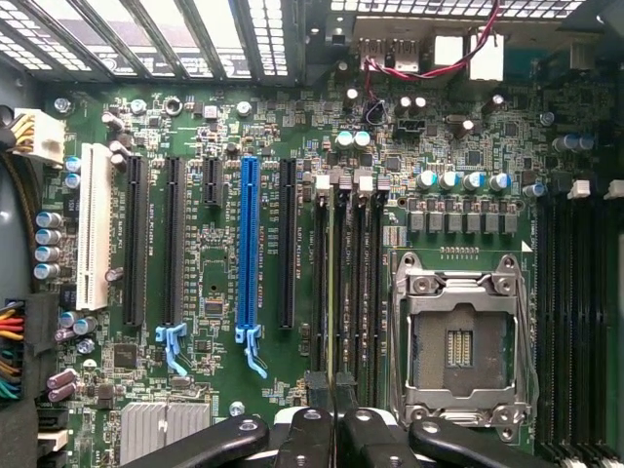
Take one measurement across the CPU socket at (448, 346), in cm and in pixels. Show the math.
Real span ≈ 7.7 cm
Edge pixels: (390, 346), (530, 348)
Apparent span = sqrt((530 - 390)^2 + (348 - 346)^2) = 140 px
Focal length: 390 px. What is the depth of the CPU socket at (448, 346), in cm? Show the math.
Distance from the camera = focal length * real span / apparent span = 390 * 7.7 / 140 = 21.4 cm
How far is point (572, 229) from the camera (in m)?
0.213
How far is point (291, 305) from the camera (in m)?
0.206
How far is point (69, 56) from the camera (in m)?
0.186
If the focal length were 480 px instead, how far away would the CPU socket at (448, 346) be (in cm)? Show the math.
Distance from the camera = focal length * real span / apparent span = 480 * 7.7 / 140 = 26.4 cm
